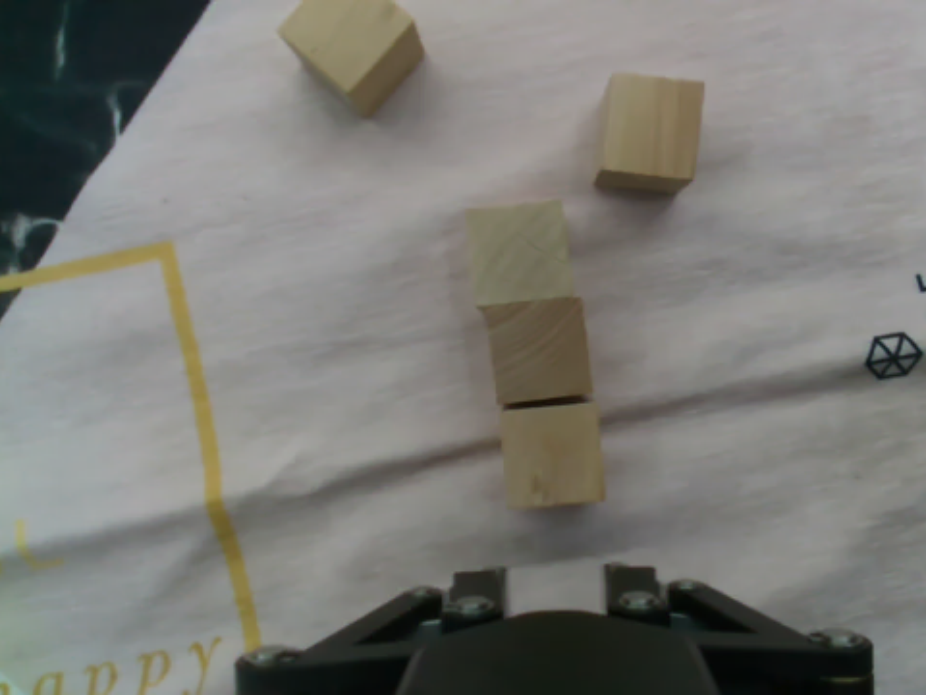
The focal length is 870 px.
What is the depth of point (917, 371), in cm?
29.3
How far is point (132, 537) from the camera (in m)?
0.284
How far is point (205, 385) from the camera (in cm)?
28.7
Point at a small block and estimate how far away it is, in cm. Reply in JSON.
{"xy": [519, 238], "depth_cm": 26.3}
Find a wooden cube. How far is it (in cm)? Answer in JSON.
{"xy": [550, 435], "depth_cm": 26.3}
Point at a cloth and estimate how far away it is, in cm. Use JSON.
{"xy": [276, 334], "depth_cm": 28.8}
